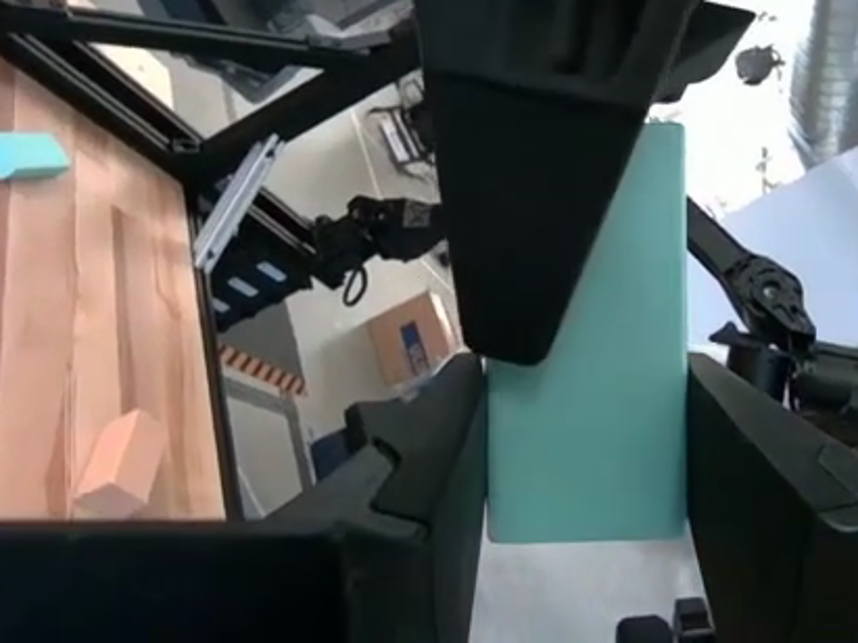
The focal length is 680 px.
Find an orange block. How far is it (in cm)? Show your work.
Location: (120, 474)
Endpoints: (93, 453), (153, 477)
Apparent span = sqrt((153 - 93)**2 + (477 - 453)**2) = 65 px
Physical span ~ 3.9 cm
Distance from the camera = focal length * physical span / apparent span = 680 * 3.9 / 65 = 40.8 cm
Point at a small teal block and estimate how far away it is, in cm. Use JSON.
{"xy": [21, 153], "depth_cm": 47.9}
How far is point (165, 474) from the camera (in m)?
0.473
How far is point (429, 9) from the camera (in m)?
0.076
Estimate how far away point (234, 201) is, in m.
0.679
